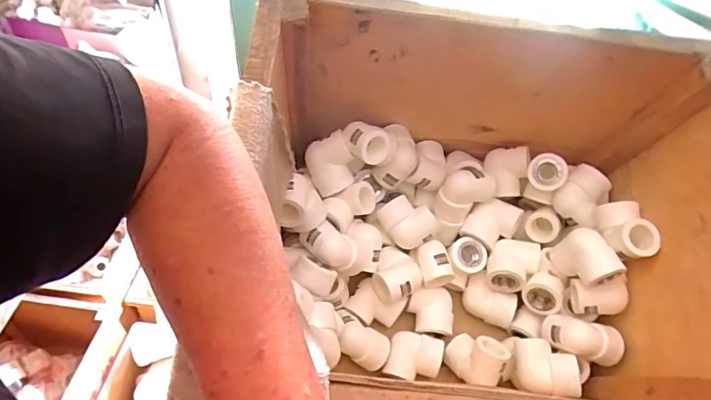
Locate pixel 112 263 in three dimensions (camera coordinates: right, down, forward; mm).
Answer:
(-641, 167, 1224)

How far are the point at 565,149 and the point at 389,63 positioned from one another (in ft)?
0.711

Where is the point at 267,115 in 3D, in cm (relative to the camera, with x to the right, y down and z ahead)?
(-6.1, -5.9, 32.0)

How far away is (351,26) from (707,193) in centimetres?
31.7

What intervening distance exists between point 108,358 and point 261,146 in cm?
95.4

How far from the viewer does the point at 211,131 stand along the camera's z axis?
247 millimetres

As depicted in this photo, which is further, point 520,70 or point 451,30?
point 520,70

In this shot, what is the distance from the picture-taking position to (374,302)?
19.78 inches

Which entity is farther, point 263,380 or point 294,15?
point 294,15

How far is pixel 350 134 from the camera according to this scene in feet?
1.512

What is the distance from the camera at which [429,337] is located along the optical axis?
496mm

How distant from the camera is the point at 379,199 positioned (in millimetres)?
523

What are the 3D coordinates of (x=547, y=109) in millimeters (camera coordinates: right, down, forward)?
(189, -89, 455)

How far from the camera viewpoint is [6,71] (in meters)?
0.180

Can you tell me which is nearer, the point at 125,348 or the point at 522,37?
the point at 522,37

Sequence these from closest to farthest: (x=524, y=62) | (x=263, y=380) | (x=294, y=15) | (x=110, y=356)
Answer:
(x=263, y=380) → (x=294, y=15) → (x=524, y=62) → (x=110, y=356)

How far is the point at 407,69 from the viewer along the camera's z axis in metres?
0.419

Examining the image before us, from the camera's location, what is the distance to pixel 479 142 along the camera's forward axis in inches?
20.43

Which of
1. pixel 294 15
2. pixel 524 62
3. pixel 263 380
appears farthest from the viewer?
pixel 524 62

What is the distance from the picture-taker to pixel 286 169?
384 millimetres

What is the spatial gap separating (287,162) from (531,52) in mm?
224

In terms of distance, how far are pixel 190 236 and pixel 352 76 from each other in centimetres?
26.2

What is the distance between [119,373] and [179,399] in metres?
0.936
